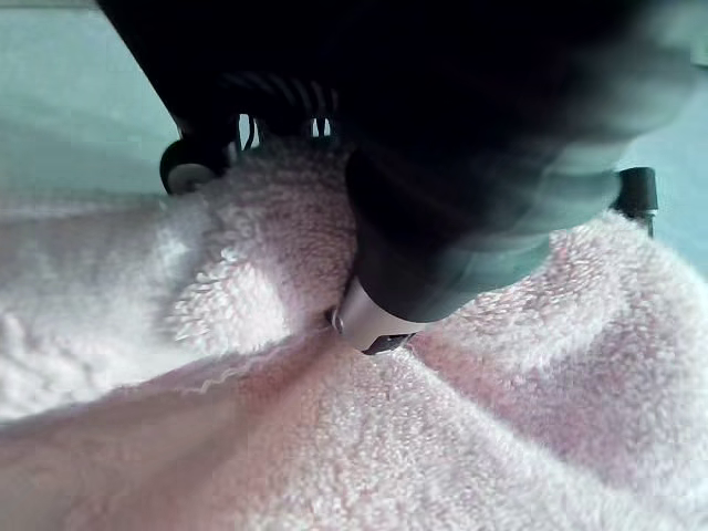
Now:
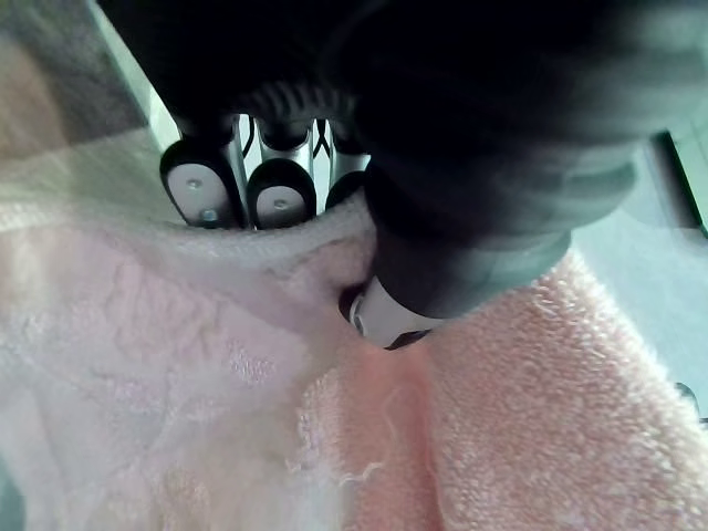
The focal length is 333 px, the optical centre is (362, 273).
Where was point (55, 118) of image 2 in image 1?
out of view
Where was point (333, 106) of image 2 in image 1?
on the gripper
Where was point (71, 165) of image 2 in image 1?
out of view
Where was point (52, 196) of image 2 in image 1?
out of view
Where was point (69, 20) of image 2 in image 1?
out of view
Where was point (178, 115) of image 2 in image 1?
on the gripper
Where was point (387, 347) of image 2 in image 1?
on the gripper
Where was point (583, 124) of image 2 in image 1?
on the gripper
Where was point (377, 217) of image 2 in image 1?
on the gripper
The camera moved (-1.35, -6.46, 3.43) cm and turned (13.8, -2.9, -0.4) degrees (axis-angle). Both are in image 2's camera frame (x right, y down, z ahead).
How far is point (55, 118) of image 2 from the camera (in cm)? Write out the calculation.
Same point in image 1: out of view, so can't triangulate
Estimated depth ≈ 15.8 cm
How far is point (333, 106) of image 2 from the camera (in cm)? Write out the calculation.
Same point in image 1: it moves with the camera, so can't triangulate
Estimated depth ≈ 7.2 cm
